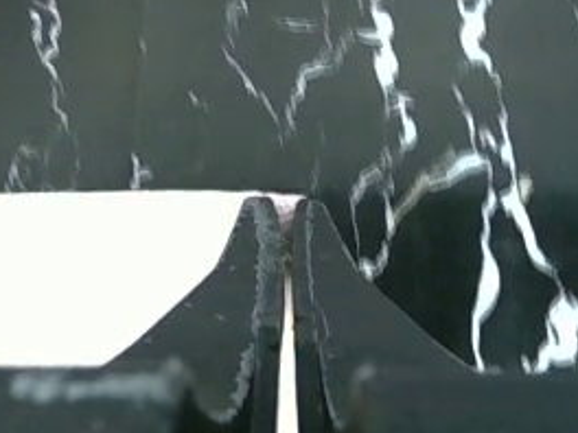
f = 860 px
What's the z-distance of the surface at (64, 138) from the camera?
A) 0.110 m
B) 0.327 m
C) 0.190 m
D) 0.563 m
B
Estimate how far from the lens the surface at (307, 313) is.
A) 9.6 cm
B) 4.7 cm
A
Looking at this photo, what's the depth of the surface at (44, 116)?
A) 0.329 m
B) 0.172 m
A
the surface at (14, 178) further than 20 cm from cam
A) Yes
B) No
A
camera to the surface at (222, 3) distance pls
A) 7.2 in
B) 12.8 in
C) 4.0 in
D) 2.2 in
B
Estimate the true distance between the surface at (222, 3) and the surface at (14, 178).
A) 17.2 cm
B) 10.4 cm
B
